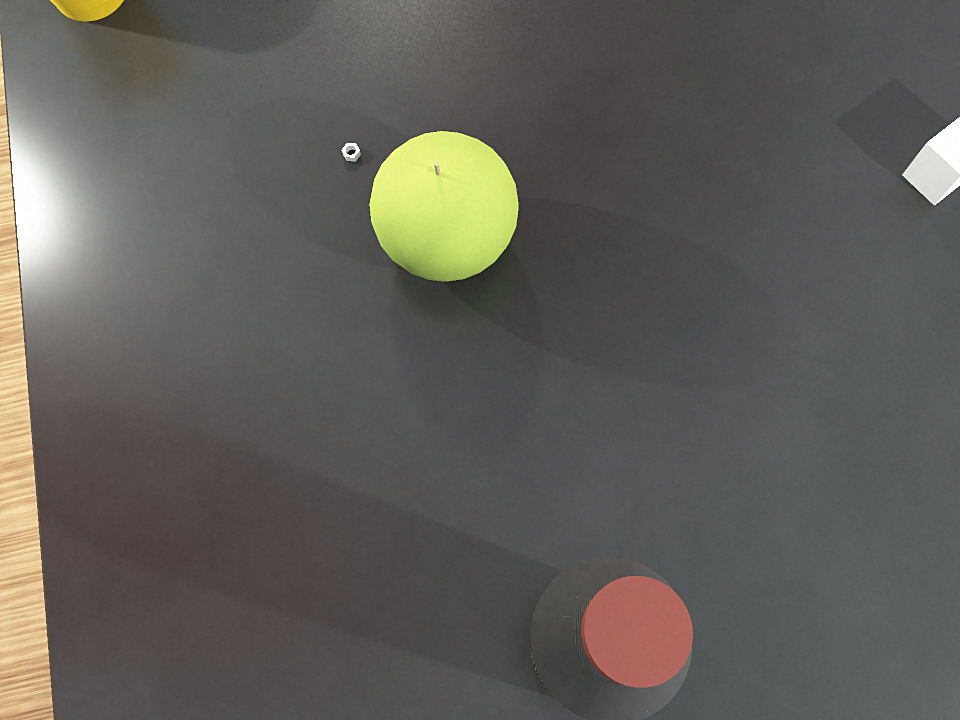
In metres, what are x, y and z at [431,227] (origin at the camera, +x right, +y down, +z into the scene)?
(-0.025, -0.068, 0.484)

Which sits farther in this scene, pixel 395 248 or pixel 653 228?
pixel 653 228

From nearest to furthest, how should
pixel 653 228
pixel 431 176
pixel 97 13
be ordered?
pixel 431 176 < pixel 653 228 < pixel 97 13

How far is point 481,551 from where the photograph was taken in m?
0.499

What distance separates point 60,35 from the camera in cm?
61.3

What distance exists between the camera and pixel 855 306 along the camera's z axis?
0.530 meters

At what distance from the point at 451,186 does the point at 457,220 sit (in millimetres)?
18

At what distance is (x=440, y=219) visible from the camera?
482 millimetres

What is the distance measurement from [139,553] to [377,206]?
22.6cm

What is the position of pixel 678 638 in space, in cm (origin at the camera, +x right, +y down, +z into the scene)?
(5.5, 7.7, 26.1)

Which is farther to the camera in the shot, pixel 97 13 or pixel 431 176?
pixel 97 13

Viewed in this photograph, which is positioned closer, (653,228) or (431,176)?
(431,176)

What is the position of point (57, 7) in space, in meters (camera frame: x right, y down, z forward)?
(-0.273, -0.228, 0.610)

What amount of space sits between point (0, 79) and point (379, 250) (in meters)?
1.340

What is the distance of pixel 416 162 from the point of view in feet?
1.603

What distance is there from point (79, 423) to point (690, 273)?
0.357m

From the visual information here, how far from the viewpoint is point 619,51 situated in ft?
1.930

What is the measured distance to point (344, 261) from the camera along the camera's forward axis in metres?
0.554

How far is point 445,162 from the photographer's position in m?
0.486

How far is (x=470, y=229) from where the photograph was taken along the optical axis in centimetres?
48.6

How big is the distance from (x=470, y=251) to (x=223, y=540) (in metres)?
0.204

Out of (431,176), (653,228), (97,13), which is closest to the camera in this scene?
(431,176)

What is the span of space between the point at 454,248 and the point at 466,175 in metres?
0.038
